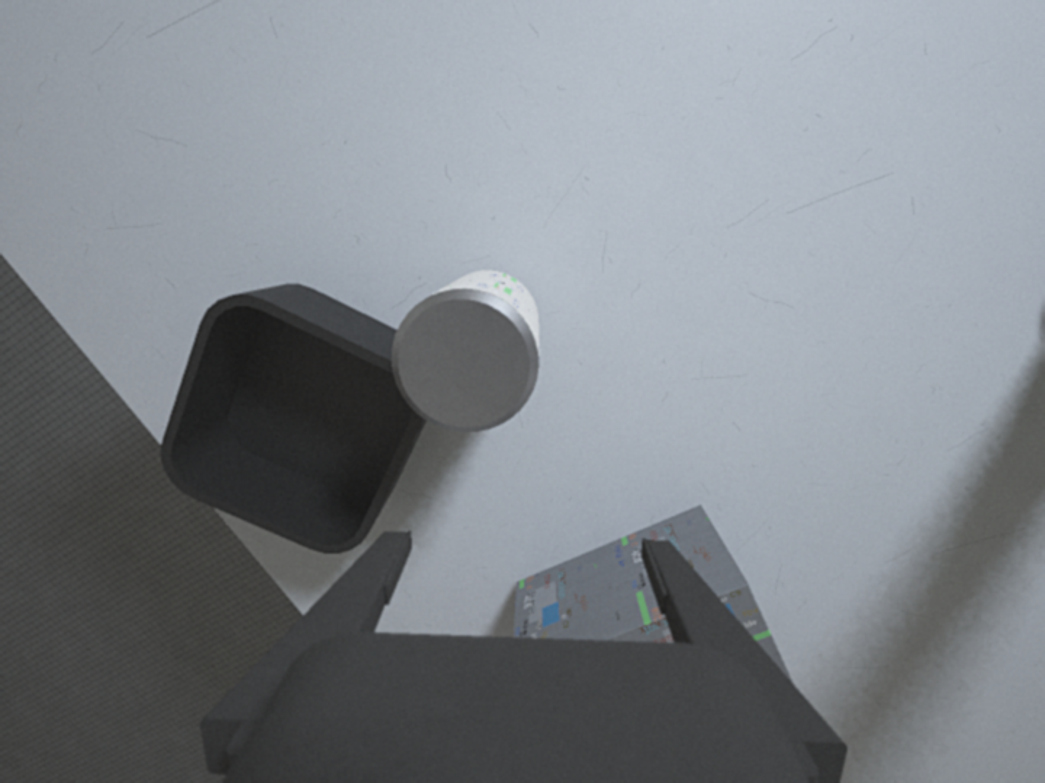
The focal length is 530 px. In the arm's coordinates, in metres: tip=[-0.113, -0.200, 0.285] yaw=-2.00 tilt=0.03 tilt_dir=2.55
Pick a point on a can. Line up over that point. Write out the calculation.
Can: pixel (469, 353)
Spot straight below the gripper: (532, 367)
Offset right in the image ≈ -0.027 m
Offset up in the image ≈ 0.037 m
Image right, in the arm's axes = (cos(yaw), sin(yaw)) = (cos(-2.00), sin(-2.00)) = (-0.416, -0.909)
Image up, in the arm's axes = (-sin(yaw), cos(yaw)) = (0.909, -0.416)
Move = offset right × image right + offset up × image up = -0.027 × (-0.416, -0.909) + 0.037 × (0.909, -0.416) = (0.045, 0.009) m
New position = tip + move = (-0.113, -0.200) + (0.045, 0.009) = (-0.068, -0.191) m
Length of the move = √(0.045² + 0.009²) = 0.046 m
Lined up already (within 0.02 m)? 0.046 ≥ 0.02, so no
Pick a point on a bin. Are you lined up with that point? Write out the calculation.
Bin: pixel (291, 416)
Spot straight below the gripper: (532, 367)
Offset right in the image ≈ -0.168 m
Offset up in the image ≈ -0.039 m
Image right, in the arm's axes = (cos(yaw), sin(yaw)) = (cos(-2.00), sin(-2.00)) = (-0.416, -0.909)
Image up, in the arm's axes = (-sin(yaw), cos(yaw)) = (0.909, -0.416)
Move = offset right × image right + offset up × image up = -0.168 × (-0.416, -0.909) + (-0.039) × (0.909, -0.416) = (0.034, 0.169) m
New position = tip + move = (-0.113, -0.200) + (0.034, 0.169) = (-0.079, -0.031) m
Length of the move = √(0.034² + 0.169²) = 0.172 m
Lined up (within 0.02 m)? 0.172 ≥ 0.02, so no
